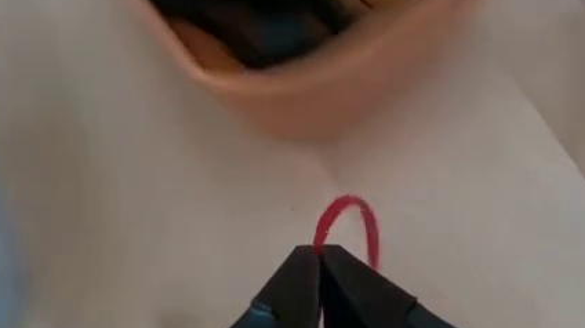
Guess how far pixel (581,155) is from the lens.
19.4 cm

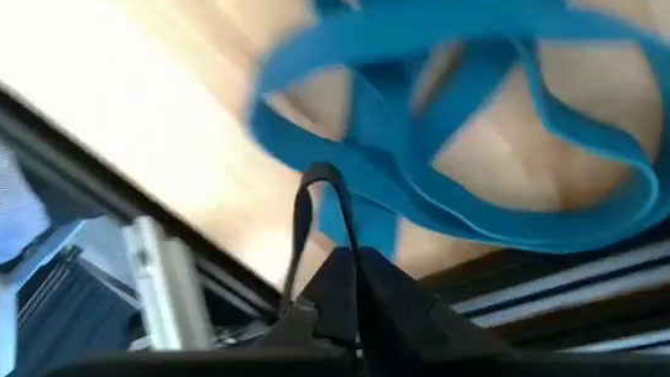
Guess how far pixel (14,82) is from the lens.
15.5 cm

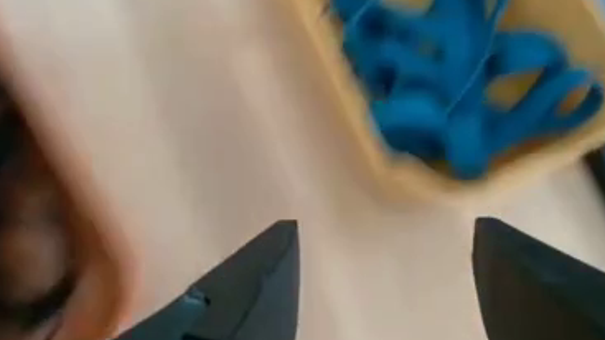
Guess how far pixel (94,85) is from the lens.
28.9 cm

